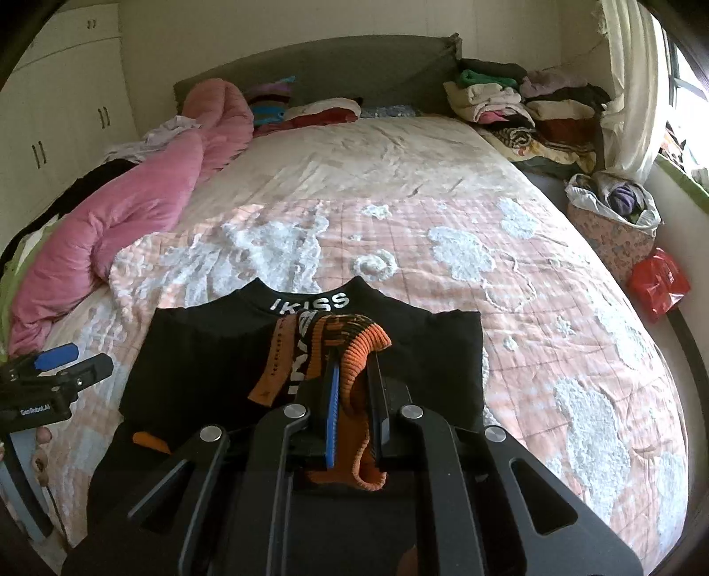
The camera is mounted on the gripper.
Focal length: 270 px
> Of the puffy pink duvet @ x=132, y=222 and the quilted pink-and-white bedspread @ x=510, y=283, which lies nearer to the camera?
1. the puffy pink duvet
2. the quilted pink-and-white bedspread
2
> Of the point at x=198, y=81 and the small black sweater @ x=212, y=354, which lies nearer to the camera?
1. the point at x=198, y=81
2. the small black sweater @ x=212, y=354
2
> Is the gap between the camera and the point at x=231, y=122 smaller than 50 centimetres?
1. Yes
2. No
2
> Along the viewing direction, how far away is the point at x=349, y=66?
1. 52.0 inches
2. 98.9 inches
1
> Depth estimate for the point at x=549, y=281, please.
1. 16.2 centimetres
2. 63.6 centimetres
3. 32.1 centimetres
3
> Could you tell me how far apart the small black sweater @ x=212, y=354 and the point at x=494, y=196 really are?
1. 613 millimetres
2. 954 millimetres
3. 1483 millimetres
1
